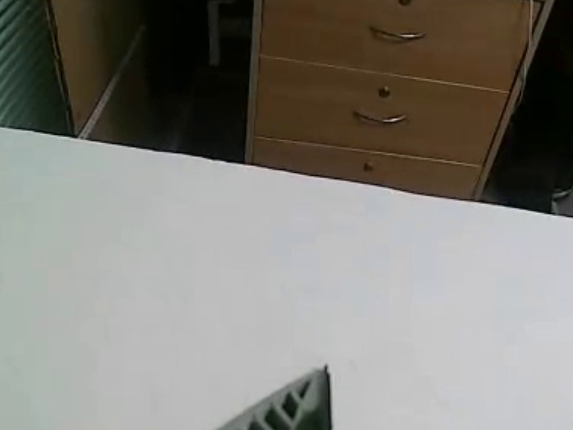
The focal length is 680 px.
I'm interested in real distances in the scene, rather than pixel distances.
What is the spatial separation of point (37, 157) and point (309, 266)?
236mm

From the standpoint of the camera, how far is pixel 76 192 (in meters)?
0.546

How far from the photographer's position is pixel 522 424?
16.51 inches

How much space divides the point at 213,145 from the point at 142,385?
1.408 meters

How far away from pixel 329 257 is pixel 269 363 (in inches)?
4.23

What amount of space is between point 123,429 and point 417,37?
103.8cm

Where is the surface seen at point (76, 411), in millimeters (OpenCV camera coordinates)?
(-119, 113, 407)

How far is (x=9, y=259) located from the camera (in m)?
0.491

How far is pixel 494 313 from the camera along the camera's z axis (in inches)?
19.23

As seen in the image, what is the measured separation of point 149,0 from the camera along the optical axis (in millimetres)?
1664

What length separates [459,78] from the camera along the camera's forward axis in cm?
131.6

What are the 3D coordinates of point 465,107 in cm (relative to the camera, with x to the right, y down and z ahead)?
(35.9, -21.7, 135.6)

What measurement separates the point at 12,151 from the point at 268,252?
0.223m

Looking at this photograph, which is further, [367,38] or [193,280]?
[367,38]

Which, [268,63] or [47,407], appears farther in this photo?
[268,63]

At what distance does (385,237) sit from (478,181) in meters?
0.991

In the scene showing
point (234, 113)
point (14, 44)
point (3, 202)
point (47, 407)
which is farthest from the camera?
point (234, 113)

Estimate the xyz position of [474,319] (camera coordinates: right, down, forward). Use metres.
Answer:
(0.136, 0.076, 0.482)

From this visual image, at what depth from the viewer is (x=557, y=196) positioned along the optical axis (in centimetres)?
182.8

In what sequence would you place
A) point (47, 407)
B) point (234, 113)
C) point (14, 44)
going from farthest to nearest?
point (234, 113) > point (14, 44) > point (47, 407)

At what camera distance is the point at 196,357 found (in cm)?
44.1

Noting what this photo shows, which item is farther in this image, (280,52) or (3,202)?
(280,52)

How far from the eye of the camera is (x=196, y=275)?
493mm
